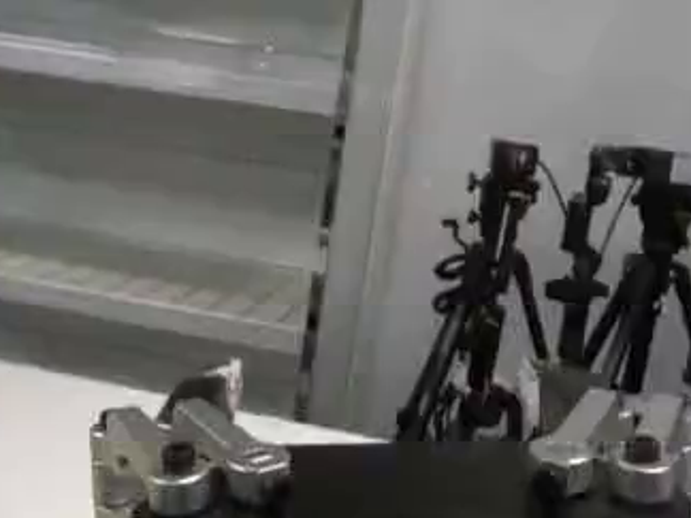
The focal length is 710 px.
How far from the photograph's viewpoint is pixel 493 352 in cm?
103.9

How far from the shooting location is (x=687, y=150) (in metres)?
1.476

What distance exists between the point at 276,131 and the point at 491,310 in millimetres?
592

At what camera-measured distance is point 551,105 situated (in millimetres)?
1495

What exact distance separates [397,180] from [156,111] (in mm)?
520

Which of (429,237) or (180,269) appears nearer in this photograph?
(180,269)

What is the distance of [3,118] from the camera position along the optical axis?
148.4 centimetres

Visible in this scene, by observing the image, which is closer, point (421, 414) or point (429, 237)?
point (421, 414)

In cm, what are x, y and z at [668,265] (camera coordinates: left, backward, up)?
(-52.2, -112.0, -1.0)

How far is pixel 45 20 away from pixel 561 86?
3.574 feet

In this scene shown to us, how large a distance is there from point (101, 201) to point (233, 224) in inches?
11.25

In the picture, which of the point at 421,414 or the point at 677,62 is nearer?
the point at 421,414

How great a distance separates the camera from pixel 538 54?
1.483 meters

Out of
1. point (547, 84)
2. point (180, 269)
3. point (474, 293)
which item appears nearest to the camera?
point (474, 293)

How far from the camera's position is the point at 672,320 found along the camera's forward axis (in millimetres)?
1287

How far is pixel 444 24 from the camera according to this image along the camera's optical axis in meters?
1.494

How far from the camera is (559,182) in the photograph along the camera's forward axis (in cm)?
151.4

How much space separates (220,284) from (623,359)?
27.36 inches

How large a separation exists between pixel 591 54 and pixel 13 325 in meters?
1.350

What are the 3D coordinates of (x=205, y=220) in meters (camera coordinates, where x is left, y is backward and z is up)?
(0.281, -1.439, 0.078)

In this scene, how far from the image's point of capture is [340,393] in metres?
1.465

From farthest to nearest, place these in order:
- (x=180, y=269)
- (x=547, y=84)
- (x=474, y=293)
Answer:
1. (x=547, y=84)
2. (x=180, y=269)
3. (x=474, y=293)

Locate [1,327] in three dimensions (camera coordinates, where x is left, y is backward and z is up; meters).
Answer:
(0.724, -1.514, -0.142)
